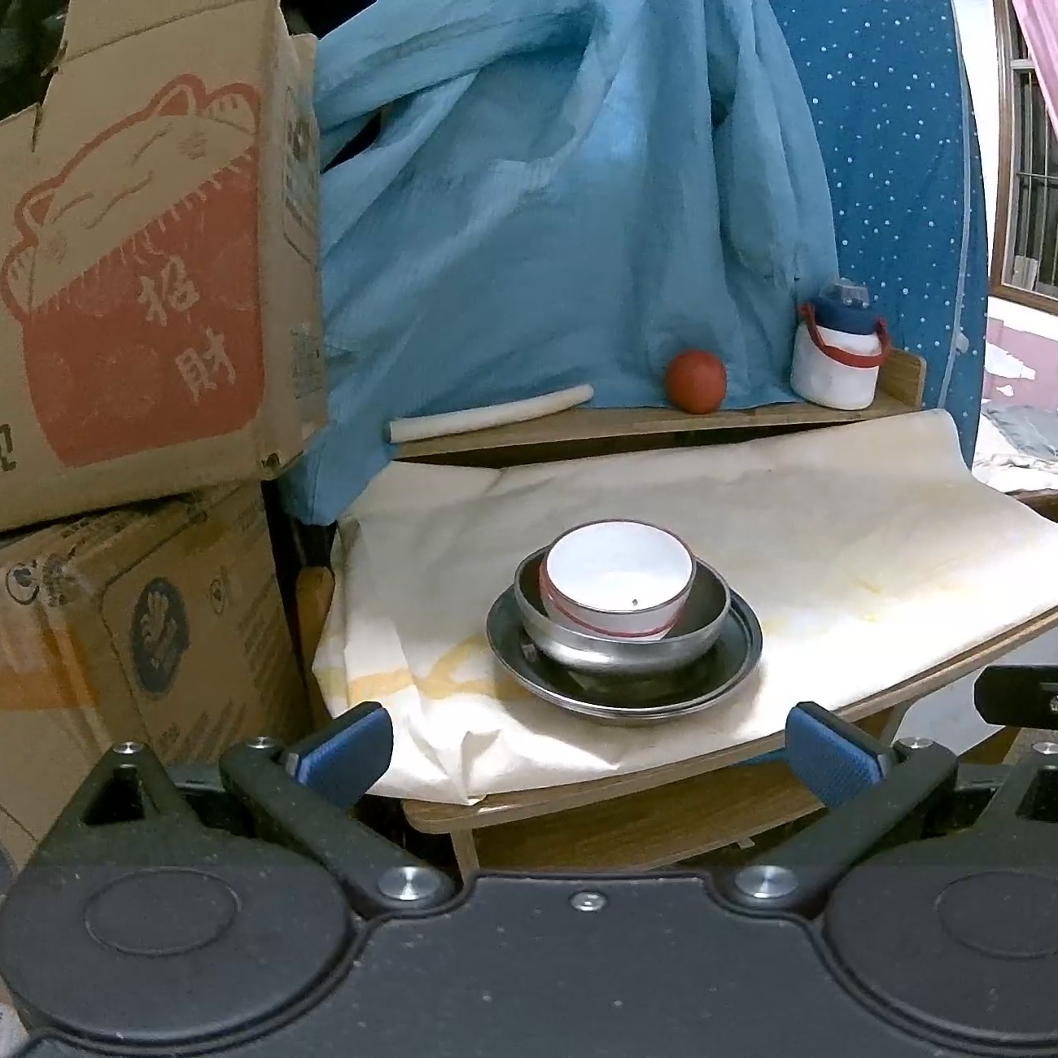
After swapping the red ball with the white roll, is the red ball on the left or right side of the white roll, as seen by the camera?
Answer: left
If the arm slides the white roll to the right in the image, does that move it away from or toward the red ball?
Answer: toward
